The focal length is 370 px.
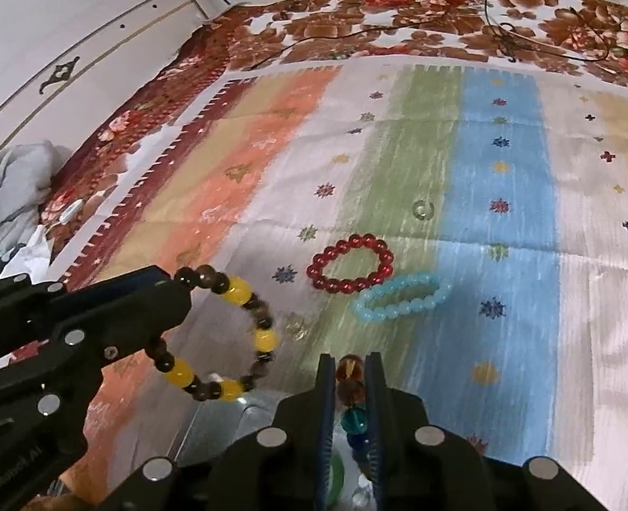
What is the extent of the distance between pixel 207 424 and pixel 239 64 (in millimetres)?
787

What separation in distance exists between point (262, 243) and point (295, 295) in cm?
8.1

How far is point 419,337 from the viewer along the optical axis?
27.6 centimetres

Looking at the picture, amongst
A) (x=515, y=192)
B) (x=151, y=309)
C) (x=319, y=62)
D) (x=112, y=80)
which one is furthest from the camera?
(x=112, y=80)

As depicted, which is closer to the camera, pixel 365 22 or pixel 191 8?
pixel 365 22

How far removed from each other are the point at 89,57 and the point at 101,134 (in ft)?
0.98

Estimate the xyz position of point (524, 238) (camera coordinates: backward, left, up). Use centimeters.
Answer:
(-30.3, -19.5, 1.8)

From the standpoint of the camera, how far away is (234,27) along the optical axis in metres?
0.92

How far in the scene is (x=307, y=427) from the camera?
8.2 cm

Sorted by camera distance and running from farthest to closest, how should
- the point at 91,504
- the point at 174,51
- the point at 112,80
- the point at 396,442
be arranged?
the point at 174,51 → the point at 112,80 → the point at 91,504 → the point at 396,442

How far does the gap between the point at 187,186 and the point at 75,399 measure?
1.504 feet

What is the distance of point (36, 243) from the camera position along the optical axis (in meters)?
0.48

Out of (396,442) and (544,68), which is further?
(544,68)

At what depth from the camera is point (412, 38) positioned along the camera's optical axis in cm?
66.2

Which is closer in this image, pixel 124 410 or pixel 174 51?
pixel 124 410

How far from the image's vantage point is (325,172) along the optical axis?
434mm

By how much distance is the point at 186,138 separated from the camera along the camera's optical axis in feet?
1.99

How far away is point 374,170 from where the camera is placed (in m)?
0.42

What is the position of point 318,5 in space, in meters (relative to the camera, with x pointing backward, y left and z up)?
(-0.872, 0.007, 0.712)

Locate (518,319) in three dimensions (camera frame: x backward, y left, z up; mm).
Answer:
(-259, -163, -50)

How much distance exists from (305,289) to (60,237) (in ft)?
1.49

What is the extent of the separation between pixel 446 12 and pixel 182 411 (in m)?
0.93

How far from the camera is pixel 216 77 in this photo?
0.77 meters
